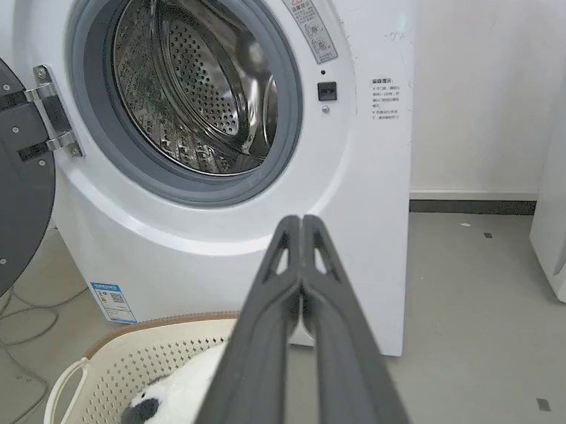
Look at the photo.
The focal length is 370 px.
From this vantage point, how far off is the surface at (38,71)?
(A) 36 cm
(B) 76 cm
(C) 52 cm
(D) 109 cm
C

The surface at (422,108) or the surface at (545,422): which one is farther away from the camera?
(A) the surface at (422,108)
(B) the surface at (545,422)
A

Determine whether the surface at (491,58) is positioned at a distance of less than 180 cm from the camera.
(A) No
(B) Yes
B

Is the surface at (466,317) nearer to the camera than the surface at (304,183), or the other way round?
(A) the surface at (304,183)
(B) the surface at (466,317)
A

